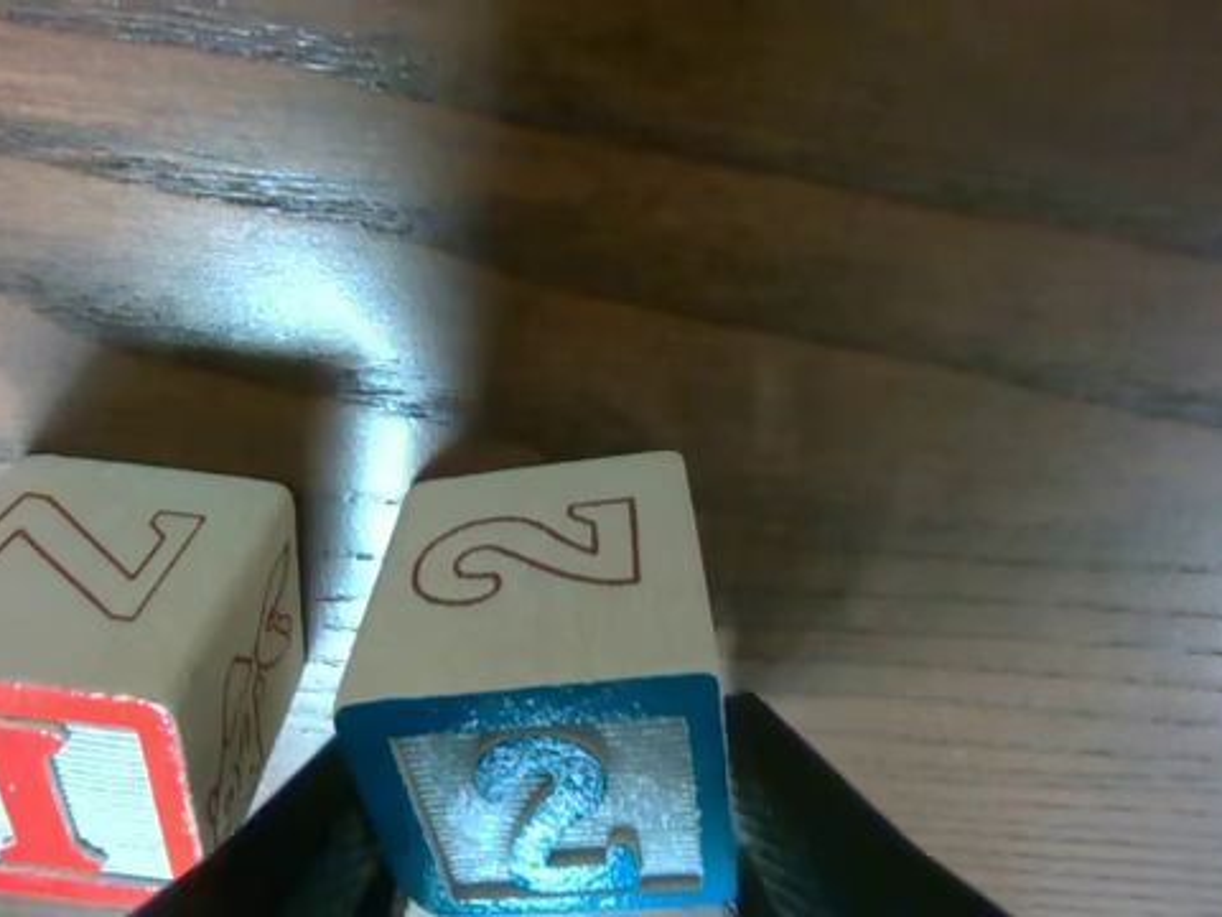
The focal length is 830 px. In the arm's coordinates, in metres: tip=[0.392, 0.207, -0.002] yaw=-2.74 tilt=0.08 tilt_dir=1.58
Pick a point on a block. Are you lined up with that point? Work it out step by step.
Block: at (47, 686)
Going straight down, the gripper lands at: (554, 698)
Gap right in the image ~ -0.039 m
Gap up in the image ~ 0.029 m
Image right, in the arm's axes = (cos(yaw), sin(yaw)) = (cos(-2.74), sin(-2.74)) = (-0.920, -0.391)
Image up, in the arm's axes = (-sin(yaw), cos(yaw)) = (0.391, -0.920)
Move = gap right * image right + gap up * image up = -0.039 * (-0.920, -0.391) + 0.029 * (0.391, -0.920) = (0.047, -0.011) m
Goal = tip + move = (0.392, 0.207) + (0.047, -0.011) = (0.439, 0.196) m
Distance to move = sqrt(0.047**2 + (-0.011)**2) = 0.048 m
Lined up (within 0.02 m)? 0.048 >= 0.02, so no
